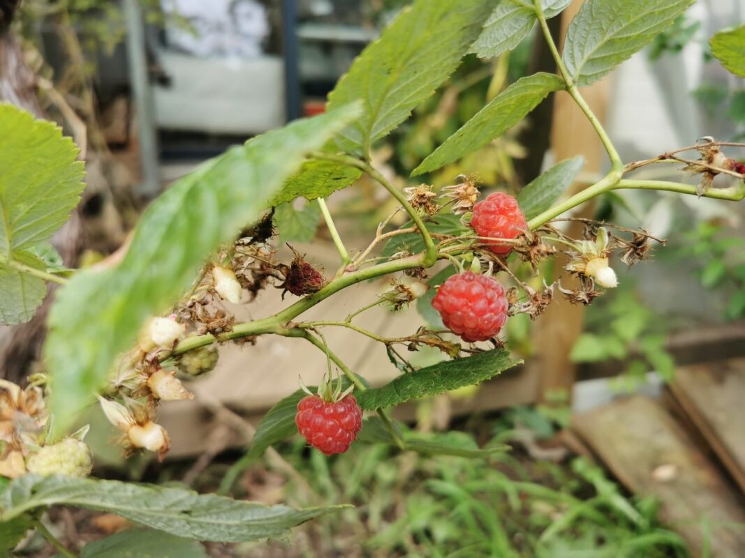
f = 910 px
Question: Please tell me the depth of the large green leaf located at (167,254) as seen from the camera.
Options: 164 millimeters | 329 millimeters | 81 millimeters | 40 millimeters
Answer: 164 millimeters

Question: Could you estimate how far the unripe green raspberry located at (62,459) is from the camera?
Options: 220 millimeters | 125 millimeters | 386 millimeters
Answer: 220 millimeters

Question: Give your best guess for how wide the ripe red raspberry located at (471,305) is.
Answer: 18 millimeters

Question: How far is the ripe red raspberry located at (471,305) away from the large green leaf located at (167,254)?
Options: 87 millimeters | 172 millimeters | 242 millimeters | 122 millimeters
Answer: 87 millimeters

Question: what is distance of the ripe red raspberry located at (471,305) to the camera
Options: 224 millimeters | 360 millimeters
Answer: 224 millimeters

